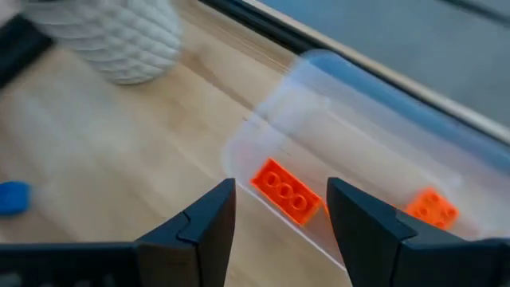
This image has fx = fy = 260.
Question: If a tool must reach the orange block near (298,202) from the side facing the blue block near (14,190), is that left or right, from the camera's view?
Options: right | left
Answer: left

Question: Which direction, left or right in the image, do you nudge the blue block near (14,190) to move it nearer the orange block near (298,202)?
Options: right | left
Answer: right

